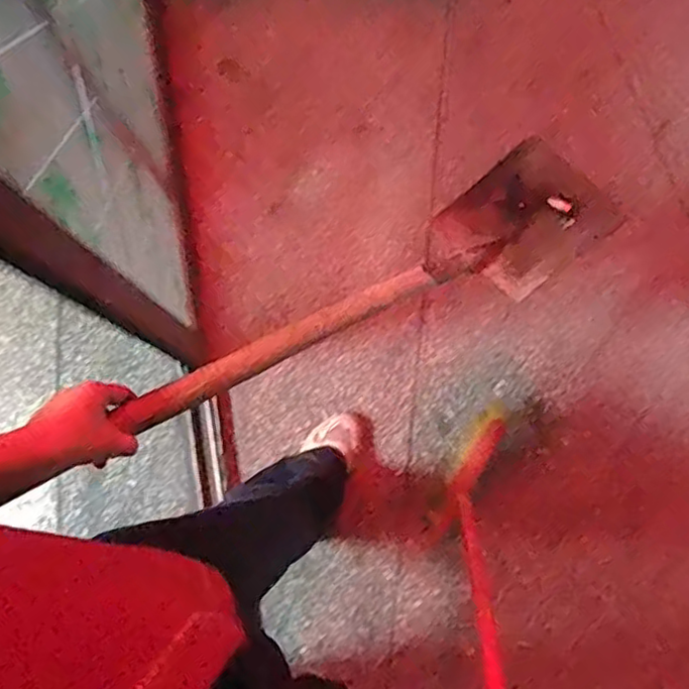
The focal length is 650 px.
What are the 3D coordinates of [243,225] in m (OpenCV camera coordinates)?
(-0.208, -0.245, 1.339)

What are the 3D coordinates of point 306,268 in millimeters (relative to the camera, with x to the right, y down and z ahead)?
(-79, -156, 1341)

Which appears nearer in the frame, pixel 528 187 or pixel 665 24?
pixel 528 187

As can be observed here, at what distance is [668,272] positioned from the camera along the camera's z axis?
1.33m

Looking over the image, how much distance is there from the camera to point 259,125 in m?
1.40

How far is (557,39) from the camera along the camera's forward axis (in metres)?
1.45

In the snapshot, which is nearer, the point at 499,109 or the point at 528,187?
the point at 528,187

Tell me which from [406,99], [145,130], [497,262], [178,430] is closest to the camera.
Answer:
[497,262]

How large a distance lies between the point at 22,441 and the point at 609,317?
1.13 m

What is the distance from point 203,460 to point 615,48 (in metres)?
1.26

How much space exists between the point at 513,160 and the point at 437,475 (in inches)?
24.44

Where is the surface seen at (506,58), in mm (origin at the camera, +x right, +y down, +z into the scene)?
(358, -631, 1430)

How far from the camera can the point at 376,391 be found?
129.0 centimetres

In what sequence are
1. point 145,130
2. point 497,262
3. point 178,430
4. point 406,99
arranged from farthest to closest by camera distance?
point 406,99, point 178,430, point 145,130, point 497,262

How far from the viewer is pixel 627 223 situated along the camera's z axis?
1.33 meters

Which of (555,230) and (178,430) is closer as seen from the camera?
(555,230)

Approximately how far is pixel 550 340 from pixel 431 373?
9.68 inches

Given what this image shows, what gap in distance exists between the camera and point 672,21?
4.748 feet

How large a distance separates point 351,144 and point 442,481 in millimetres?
730

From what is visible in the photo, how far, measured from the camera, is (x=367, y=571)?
1.22m

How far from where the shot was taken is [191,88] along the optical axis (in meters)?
1.38

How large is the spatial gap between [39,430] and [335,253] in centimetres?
90.1

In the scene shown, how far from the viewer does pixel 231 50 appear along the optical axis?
55.60 inches
